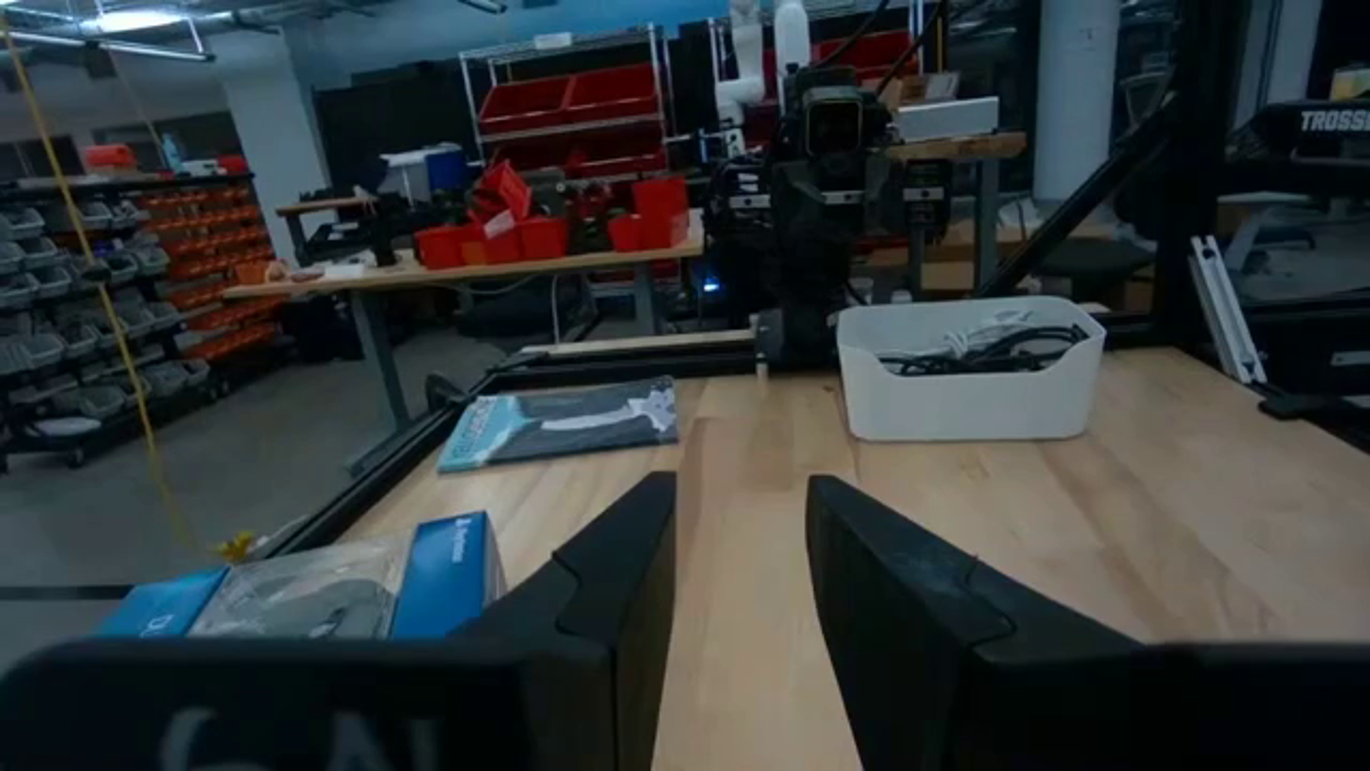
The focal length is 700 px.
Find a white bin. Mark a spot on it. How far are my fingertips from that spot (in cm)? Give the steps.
Where the fingertips would meet: at (754, 513), depth ≈ 11.0 cm
White bin: at (1007, 405), depth ≈ 52.8 cm
Ahead = object depth − fingertip depth = 52.8 − 11.0 = 41.8 cm
Right of the fingertips ≈ 23.3 cm
Down from the fingertips ≈ -0.9 cm
Distance = √(ahead² + right² + down²) = √(41.8² + 23.3² + (-0.9)²) = 47.9 cm
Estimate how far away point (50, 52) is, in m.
4.447
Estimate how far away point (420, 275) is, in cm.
262.7
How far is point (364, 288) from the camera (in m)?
2.709
